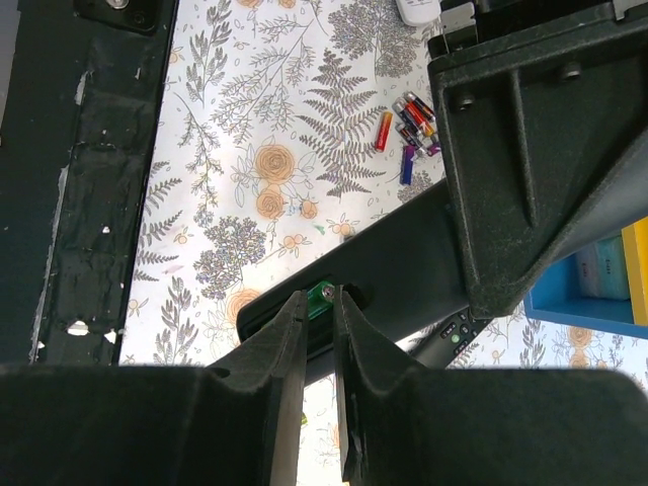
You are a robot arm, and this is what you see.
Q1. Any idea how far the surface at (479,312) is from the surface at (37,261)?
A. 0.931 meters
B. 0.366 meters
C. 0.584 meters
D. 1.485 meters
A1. B

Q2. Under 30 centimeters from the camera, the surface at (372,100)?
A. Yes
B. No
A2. B

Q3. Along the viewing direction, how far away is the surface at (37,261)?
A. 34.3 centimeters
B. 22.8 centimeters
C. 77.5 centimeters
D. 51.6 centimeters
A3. A

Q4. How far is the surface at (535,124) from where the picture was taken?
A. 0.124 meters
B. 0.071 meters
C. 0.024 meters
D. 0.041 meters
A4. A

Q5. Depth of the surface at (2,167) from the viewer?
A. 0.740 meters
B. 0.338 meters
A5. B

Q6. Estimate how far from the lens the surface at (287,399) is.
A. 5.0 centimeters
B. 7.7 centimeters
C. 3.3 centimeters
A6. B

